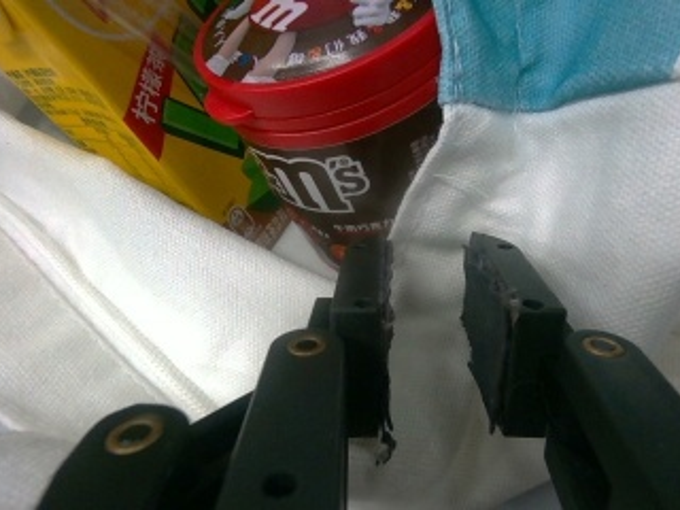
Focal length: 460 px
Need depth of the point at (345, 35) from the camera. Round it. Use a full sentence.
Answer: From the viewpoint of this photo, the point at (345, 35) is 9cm away.
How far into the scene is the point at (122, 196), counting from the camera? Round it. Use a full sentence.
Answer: Along the camera's viewing axis, the point at (122, 196) is 13cm out.
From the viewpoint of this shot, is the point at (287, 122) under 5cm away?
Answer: No
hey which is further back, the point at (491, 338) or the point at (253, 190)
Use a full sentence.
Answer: In terms of distance to the camera, between the point at (491, 338) and the point at (253, 190) the larger belongs to the point at (253, 190).
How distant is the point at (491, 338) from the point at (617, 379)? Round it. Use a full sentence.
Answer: The 3D distance between the point at (617, 379) and the point at (491, 338) comes to 2cm.
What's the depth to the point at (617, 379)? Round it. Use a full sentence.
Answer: In this image, the depth of the point at (617, 379) is roughly 6cm.
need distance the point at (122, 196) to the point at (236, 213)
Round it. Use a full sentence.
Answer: As the crow flies, the point at (122, 196) to the point at (236, 213) is 3cm.
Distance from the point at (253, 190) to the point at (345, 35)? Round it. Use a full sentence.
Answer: Between the point at (345, 35) and the point at (253, 190), the distance is 8cm.
